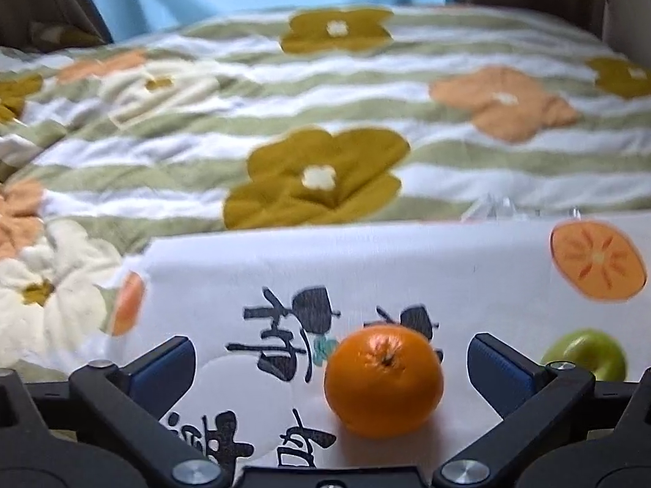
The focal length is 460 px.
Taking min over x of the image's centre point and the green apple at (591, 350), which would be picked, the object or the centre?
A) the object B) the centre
B)
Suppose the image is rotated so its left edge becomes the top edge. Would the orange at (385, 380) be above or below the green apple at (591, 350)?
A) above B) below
A)
